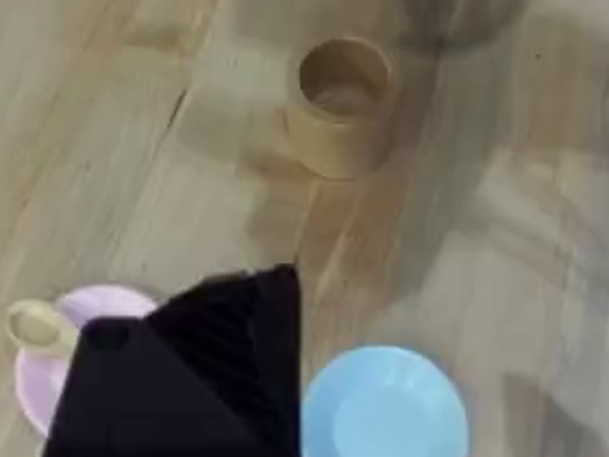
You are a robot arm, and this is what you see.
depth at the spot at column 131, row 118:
44.2 centimeters.
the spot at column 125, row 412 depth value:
14.0 centimeters.
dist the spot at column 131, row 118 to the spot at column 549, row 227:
23.4 centimeters.
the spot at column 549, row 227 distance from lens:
41.3 centimeters.
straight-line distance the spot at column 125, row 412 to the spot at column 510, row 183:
32.2 centimeters.
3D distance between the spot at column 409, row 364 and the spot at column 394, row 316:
2.9 centimeters.
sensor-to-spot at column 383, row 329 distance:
39.3 centimeters.
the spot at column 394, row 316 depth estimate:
39.6 centimeters.
